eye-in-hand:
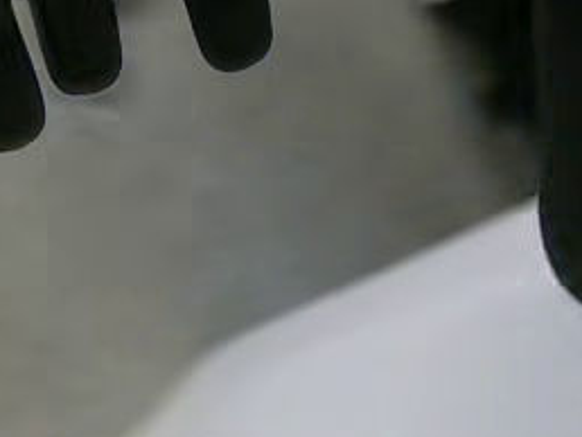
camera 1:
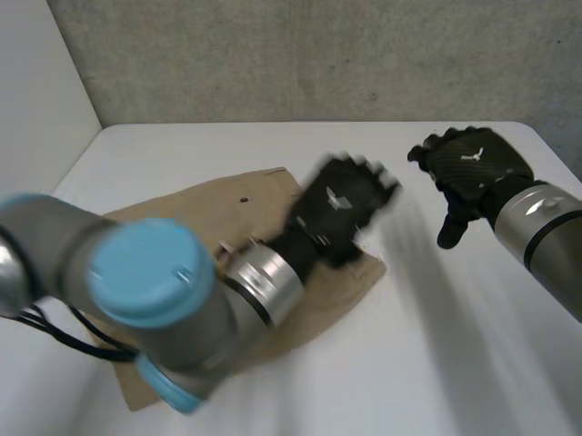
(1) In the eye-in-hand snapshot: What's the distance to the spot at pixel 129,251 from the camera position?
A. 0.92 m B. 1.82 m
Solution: A.
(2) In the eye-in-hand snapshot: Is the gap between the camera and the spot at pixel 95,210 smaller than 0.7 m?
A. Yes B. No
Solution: B.
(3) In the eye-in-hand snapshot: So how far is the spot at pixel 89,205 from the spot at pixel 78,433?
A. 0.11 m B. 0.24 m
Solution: B.
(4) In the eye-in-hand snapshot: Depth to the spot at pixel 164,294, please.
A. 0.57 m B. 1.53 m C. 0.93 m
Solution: C.
